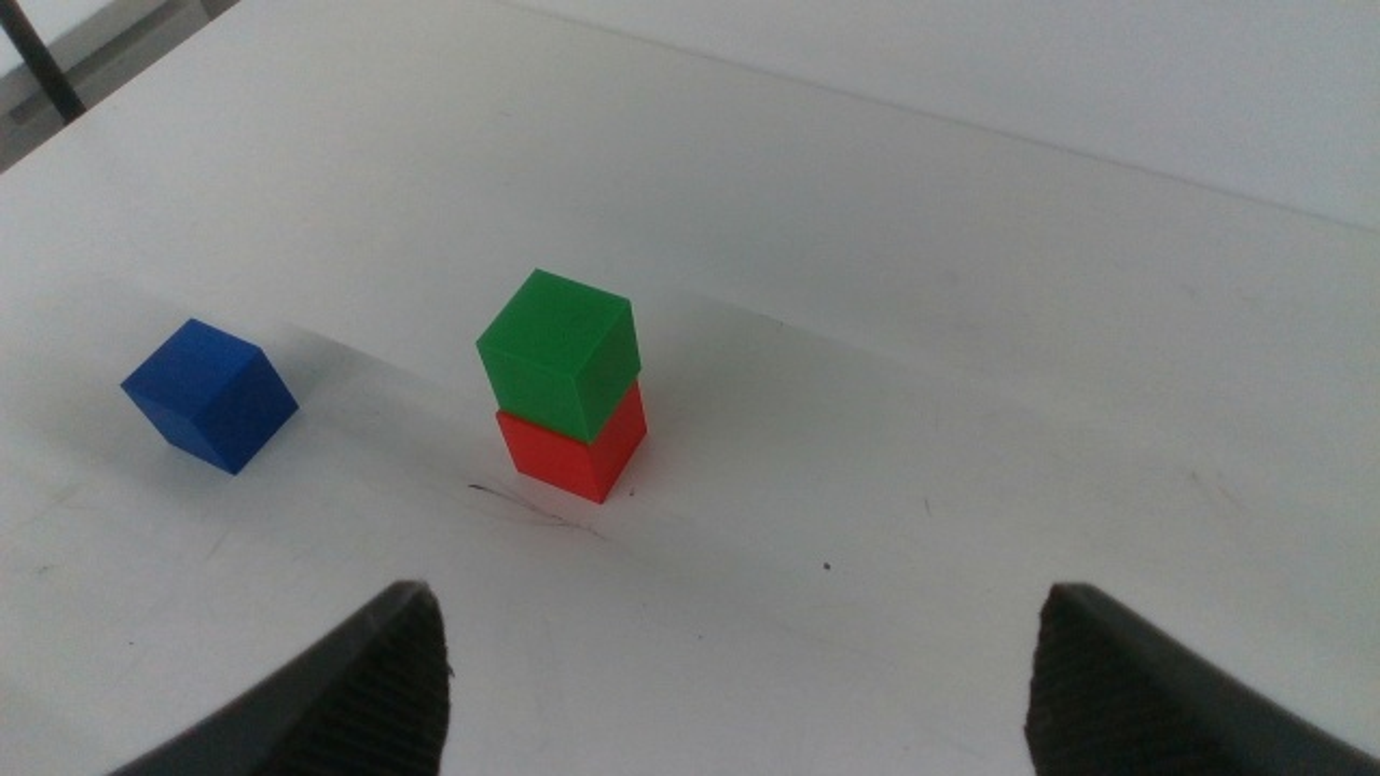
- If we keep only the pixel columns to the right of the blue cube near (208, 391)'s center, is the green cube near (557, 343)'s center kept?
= yes
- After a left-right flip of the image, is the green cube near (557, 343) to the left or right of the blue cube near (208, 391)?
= left
